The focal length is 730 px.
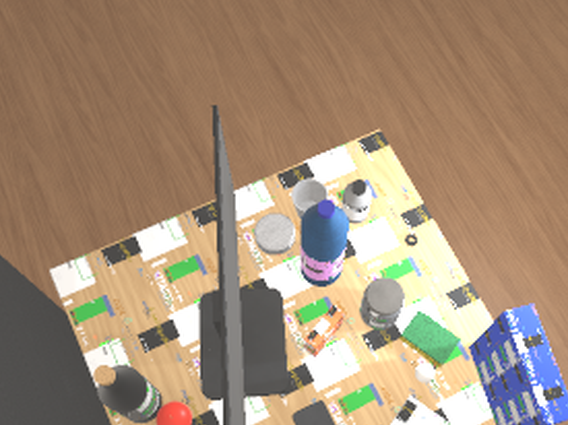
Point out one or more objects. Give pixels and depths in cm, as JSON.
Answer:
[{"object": "can", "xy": [275, 234], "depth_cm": 151.5}, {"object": "box", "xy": [521, 374], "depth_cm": 117.8}, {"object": "bottle", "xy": [127, 393], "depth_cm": 121.2}]

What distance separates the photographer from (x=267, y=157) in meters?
2.304

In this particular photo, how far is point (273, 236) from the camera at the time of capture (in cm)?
151.3

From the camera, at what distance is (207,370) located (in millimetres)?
1431

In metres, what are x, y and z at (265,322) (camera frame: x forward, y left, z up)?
(1.466, 0.036, -0.224)

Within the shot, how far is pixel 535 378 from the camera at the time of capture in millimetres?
1149

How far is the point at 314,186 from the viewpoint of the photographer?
5.009ft

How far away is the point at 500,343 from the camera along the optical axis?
124.6cm

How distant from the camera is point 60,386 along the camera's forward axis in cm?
138.5

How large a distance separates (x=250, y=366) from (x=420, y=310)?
1.170 feet

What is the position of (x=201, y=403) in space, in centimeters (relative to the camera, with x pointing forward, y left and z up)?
(141.5, 15.9, -37.3)

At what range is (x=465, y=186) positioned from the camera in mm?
2252
